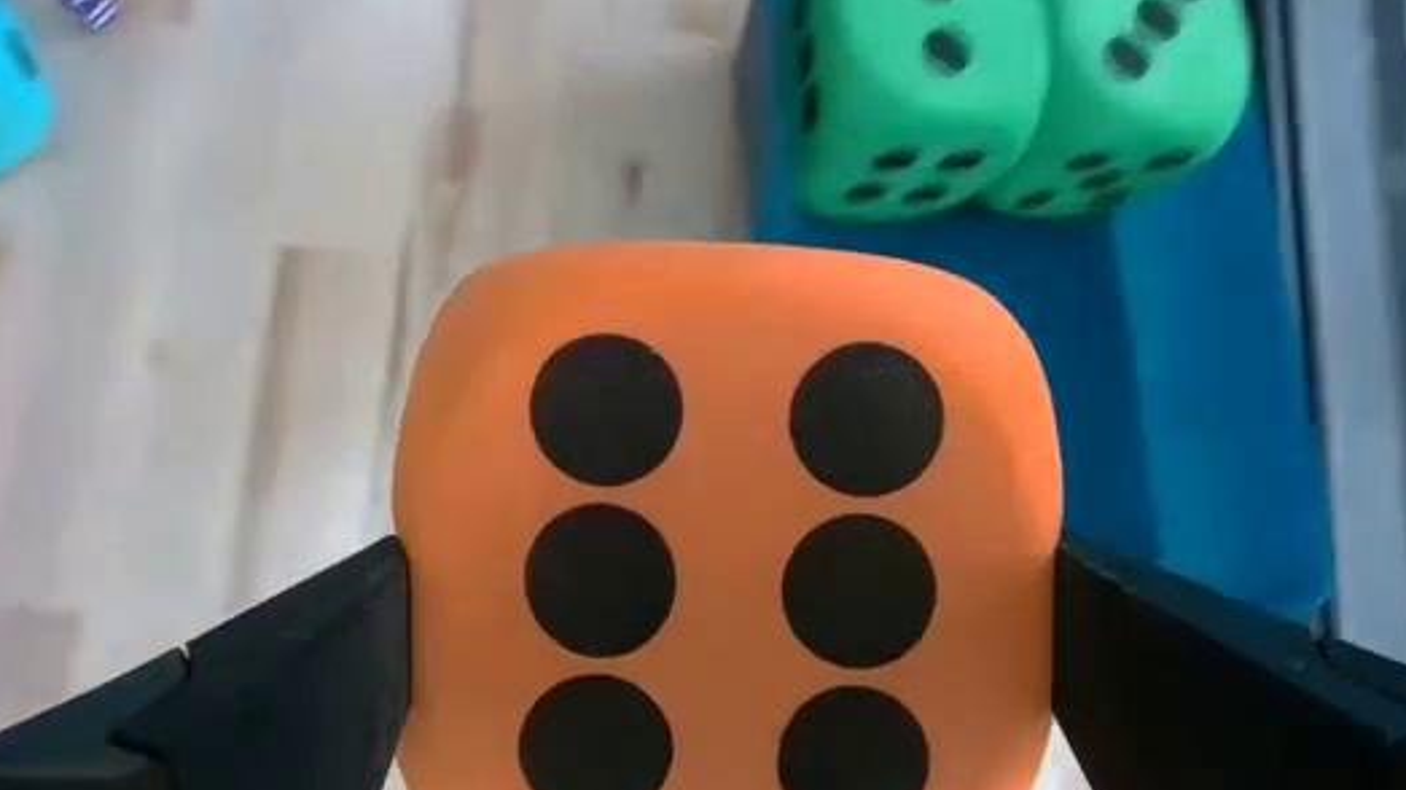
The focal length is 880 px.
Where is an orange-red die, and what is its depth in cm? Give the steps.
Position in the image: (732, 498)
Endpoints: (415, 580), (1049, 580)
Apparent size = 1049 - 415 = 634 px
True size ≈ 7.2 cm
Distance = focal length · true size / apparent size = 880 · 7.2 / 634 = 10.0 cm
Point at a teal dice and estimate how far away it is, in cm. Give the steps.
Position in the image: (1020, 81)
Endpoints: (791, 87), (1248, 87)
Apparent size = 1248 - 791 = 457 px
True size ≈ 16.2 cm
Distance = focal length · true size / apparent size = 880 · 16.2 / 457 = 31.2 cm
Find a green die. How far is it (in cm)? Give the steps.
Position in the image: (918, 22)
Endpoints: (797, 85), (1044, 85)
Apparent size = 1044 - 797 = 247 px
True size ≈ 8.2 cm
Distance = focal length · true size / apparent size = 880 · 8.2 / 247 = 29.2 cm
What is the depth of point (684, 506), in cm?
9.9
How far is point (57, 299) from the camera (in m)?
0.303
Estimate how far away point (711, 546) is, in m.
0.098
